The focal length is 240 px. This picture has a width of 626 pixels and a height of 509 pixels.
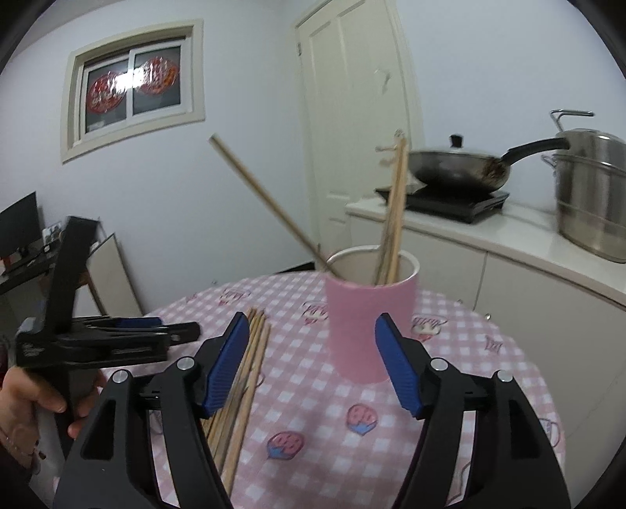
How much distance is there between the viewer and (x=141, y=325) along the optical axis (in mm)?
200

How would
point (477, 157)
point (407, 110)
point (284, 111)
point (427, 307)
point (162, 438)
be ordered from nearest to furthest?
point (162, 438), point (427, 307), point (477, 157), point (407, 110), point (284, 111)

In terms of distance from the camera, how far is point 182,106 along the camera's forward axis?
1190 millimetres

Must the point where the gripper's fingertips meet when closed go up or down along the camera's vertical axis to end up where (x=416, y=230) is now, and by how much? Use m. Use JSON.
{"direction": "up", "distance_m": 0.088}

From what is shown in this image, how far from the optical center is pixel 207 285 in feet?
5.12

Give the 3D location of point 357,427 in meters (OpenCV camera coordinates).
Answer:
(0.037, 0.140, 0.159)

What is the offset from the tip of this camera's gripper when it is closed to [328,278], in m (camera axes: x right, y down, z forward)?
(0.012, -0.020, 0.054)

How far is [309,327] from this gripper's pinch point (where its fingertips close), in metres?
0.17

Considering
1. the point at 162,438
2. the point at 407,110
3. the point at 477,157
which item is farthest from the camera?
the point at 407,110

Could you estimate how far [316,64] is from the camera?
1.19m

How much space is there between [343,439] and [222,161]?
5.114ft

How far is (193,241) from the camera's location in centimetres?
143.8

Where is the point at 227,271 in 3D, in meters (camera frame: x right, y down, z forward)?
(-0.582, 0.109, 1.607)

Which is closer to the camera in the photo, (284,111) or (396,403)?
(396,403)

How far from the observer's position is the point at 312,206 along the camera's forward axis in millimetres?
1747

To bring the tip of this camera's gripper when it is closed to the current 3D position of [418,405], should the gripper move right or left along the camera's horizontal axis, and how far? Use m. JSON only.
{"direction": "right", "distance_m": 0.032}

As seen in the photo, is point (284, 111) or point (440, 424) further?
point (284, 111)

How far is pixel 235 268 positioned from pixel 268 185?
61.0cm

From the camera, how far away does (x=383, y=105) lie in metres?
0.94

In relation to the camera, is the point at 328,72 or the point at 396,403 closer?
the point at 396,403

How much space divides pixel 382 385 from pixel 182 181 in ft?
4.97

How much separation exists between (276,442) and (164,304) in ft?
5.33

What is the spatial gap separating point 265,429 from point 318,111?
1.59 metres

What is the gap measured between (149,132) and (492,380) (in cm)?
168.5

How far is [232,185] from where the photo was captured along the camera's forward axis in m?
1.47

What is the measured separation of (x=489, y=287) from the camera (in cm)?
34.0

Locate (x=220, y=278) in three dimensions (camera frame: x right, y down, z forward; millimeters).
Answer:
(-630, 158, 1599)
